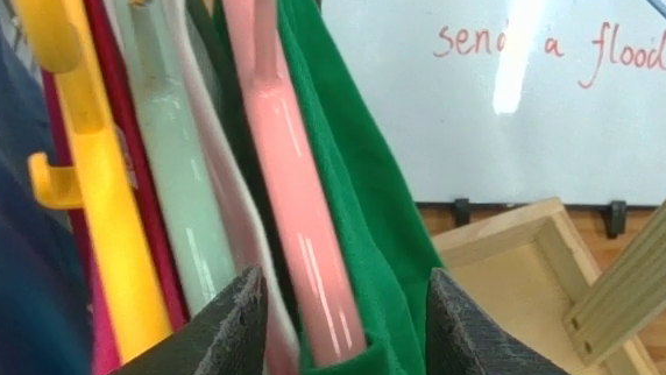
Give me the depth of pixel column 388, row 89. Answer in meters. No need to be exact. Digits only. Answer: 0.69
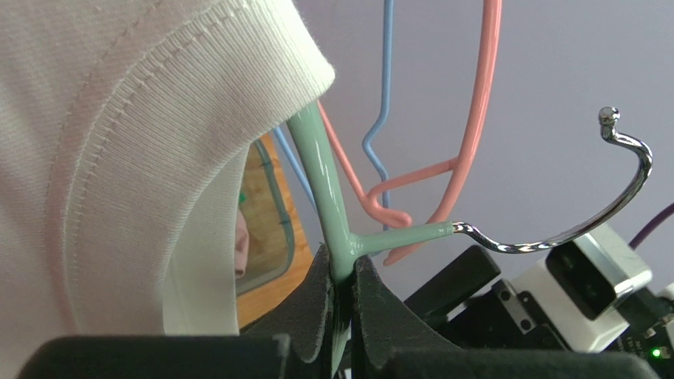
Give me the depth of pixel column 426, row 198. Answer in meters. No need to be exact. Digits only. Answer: 0.82
